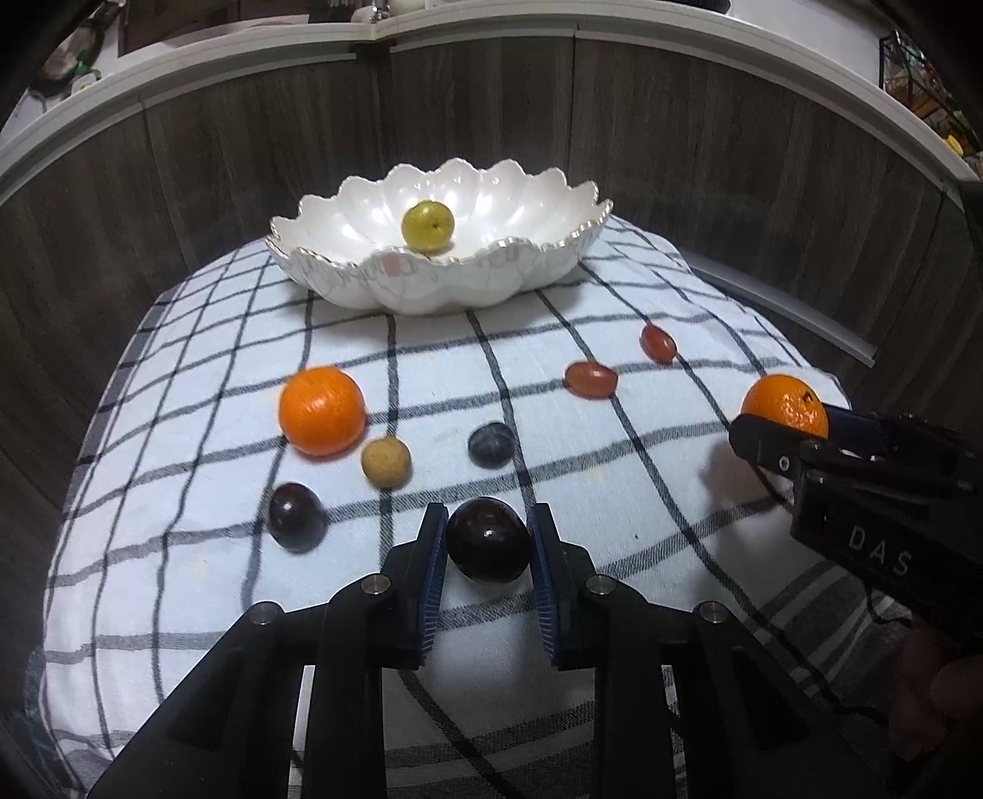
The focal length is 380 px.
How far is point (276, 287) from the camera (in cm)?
30.6
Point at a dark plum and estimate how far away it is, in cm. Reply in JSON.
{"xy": [487, 539], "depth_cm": 10.5}
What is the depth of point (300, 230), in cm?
28.7
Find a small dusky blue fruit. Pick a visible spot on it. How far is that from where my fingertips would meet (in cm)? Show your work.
Where the fingertips would meet: pixel (484, 516), depth ≈ 13.1 cm
Small dusky blue fruit: pixel (492, 443), depth ≈ 16.8 cm
Forward = object depth - fingertip depth = 16.8 - 13.1 = 3.7 cm
Right of the fingertips ≈ 0.3 cm
Down from the fingertips ≈ -2.3 cm
Total distance = √(forward² + right² + down²) = √(3.7² + 0.3² + (-2.3)²) = 4.4 cm
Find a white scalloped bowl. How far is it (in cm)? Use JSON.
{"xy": [344, 271], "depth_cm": 19.5}
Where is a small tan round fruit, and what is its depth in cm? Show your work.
Location: (386, 463)
Opposite edges: (378, 438), (395, 489)
Size in the image = √((395 - 378)² + (489 - 438)²) = 54 px
Physical size ≈ 2.4 cm
Depth = focal length × physical size / size in the image = 380 × 2.4 / 54 = 16.9 cm
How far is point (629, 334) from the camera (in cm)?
24.1
